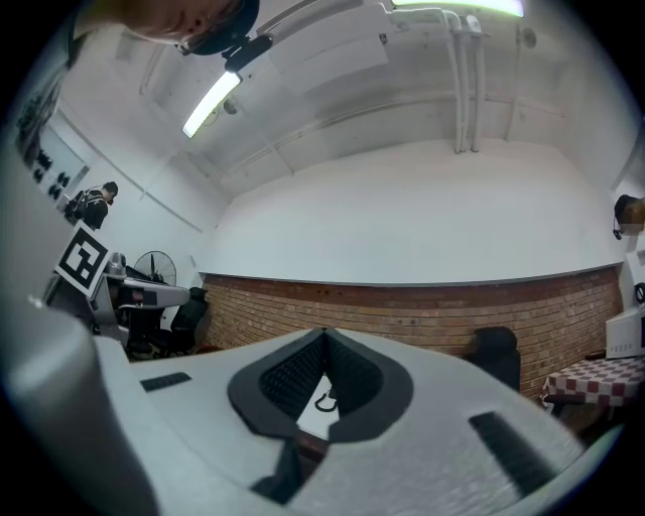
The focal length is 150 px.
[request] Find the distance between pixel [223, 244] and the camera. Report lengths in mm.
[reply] 2202 millimeters.
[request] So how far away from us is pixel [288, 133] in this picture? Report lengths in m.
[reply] About 1.691 meters from the camera.
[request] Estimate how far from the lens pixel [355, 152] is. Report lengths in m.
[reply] 1.734 meters from the camera.
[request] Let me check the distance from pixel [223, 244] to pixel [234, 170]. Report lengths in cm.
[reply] Looks like 138.3 centimeters.
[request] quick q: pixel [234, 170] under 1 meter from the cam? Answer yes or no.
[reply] no
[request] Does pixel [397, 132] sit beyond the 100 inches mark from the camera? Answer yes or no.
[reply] no
